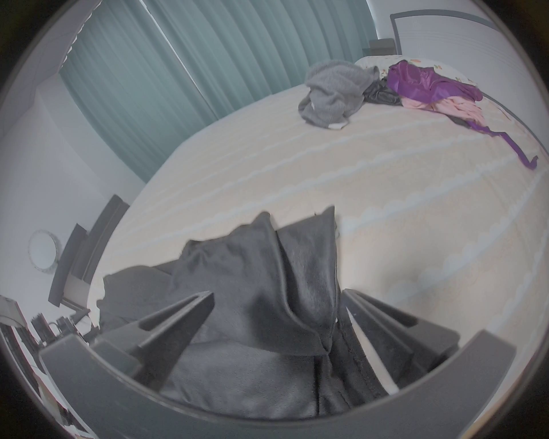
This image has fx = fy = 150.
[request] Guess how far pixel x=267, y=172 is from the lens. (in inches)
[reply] 9.6 inches
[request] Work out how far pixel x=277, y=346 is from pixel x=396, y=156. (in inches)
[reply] 10.2 inches
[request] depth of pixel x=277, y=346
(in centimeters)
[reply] 9.6 centimeters
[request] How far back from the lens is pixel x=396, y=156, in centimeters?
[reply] 16.0 centimeters
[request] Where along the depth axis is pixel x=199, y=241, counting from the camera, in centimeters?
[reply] 19.7 centimeters
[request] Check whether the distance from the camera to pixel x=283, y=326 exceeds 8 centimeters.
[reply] yes
